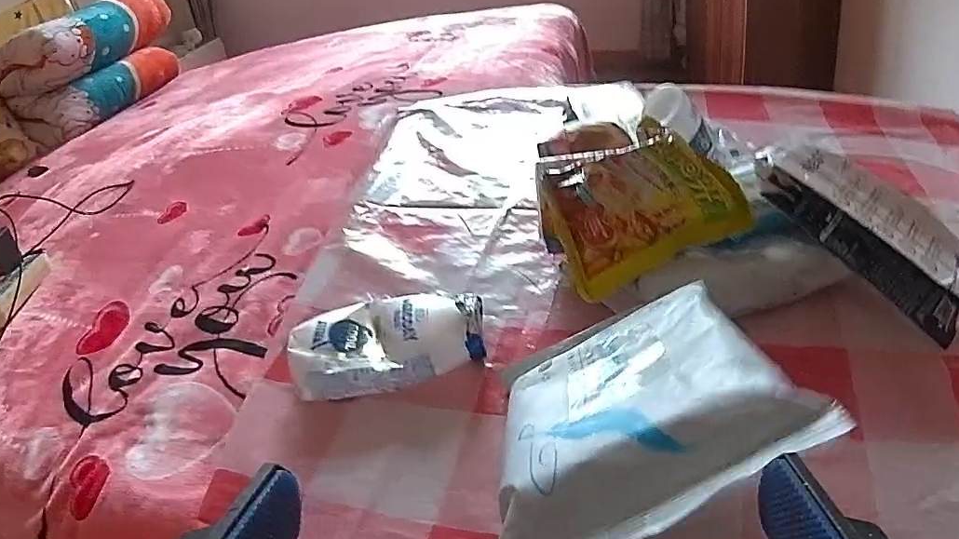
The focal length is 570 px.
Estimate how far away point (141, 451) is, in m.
0.350
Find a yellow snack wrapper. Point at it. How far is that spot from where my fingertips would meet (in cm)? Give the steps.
Where the fingertips would meet: at (527, 454), depth ~ 13.1 cm
Yellow snack wrapper: at (622, 211), depth ~ 26.7 cm
Ahead = object depth - fingertip depth = 26.7 - 13.1 = 13.6 cm
Right of the fingertips ~ 4.5 cm
Down from the fingertips ~ -7.9 cm
Total distance = sqrt(ahead**2 + right**2 + down**2) = sqrt(13.6**2 + 4.5**2 + (-7.9)**2) = 16.4 cm
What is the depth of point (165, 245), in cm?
63.4
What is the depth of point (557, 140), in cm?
34.5
